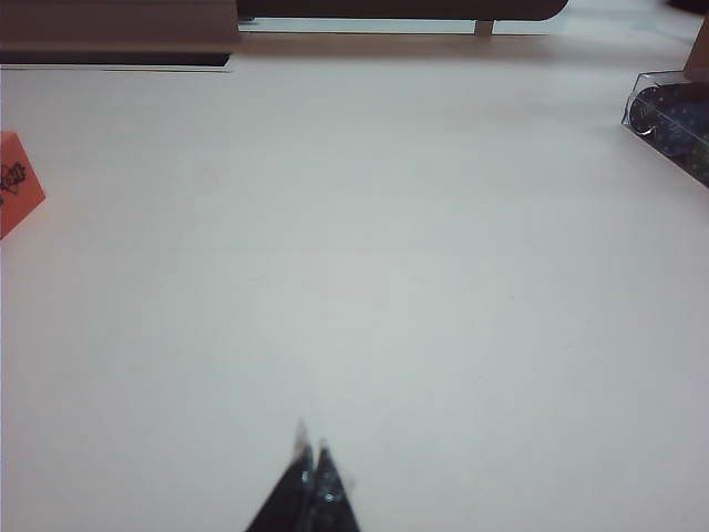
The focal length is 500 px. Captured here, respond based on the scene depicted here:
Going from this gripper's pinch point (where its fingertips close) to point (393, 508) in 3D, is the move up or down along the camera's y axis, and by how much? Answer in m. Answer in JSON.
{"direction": "down", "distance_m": 0.058}

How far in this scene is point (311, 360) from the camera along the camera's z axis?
25.3 cm

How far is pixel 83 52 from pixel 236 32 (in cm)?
18.8

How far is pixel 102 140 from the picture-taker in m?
0.440

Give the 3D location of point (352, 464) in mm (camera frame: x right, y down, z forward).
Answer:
(-3, 84, 211)

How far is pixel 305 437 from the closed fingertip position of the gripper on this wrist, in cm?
13.1

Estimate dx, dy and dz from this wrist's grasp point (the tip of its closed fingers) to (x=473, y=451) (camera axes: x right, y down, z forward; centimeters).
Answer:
(5.7, 4.3, 12.0)

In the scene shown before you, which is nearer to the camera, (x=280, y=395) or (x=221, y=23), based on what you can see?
(x=280, y=395)

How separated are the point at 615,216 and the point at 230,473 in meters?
0.300

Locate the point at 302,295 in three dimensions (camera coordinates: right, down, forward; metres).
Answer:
(-0.033, 0.018, 0.290)

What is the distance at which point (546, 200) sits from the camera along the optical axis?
1.218 feet

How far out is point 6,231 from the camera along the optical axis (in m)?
0.331

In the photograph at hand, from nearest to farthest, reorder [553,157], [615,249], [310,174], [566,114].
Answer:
[615,249]
[310,174]
[553,157]
[566,114]

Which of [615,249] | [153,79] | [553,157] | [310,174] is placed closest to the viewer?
[615,249]

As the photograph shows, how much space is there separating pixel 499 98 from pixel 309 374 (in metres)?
0.393

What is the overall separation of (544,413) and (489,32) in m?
0.598

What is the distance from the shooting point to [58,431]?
22.1 cm

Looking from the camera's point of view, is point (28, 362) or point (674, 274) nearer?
point (28, 362)

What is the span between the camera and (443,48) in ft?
2.113

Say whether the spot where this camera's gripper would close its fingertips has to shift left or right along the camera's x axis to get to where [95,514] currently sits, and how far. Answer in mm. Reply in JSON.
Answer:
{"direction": "left", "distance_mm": 93}

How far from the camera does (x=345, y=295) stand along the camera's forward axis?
0.952ft

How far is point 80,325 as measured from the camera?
10.64 inches

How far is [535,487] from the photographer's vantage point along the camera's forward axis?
20.4cm

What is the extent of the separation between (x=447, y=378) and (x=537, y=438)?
0.156 feet

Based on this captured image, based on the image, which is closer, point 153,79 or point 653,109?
point 653,109

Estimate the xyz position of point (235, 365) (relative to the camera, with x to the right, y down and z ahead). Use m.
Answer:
(-0.062, 0.050, 0.251)

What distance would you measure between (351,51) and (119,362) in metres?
0.507
